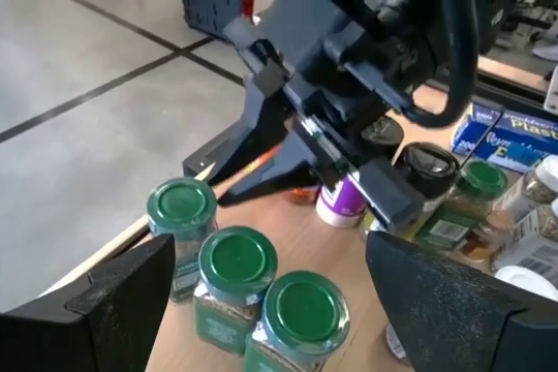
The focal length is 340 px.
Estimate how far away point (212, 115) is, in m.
1.871
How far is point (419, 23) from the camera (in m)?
0.184
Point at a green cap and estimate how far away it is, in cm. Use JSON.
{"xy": [484, 181], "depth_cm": 30.3}
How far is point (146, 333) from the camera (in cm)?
8.3
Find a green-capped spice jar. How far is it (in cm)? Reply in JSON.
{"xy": [302, 329], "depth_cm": 16.4}
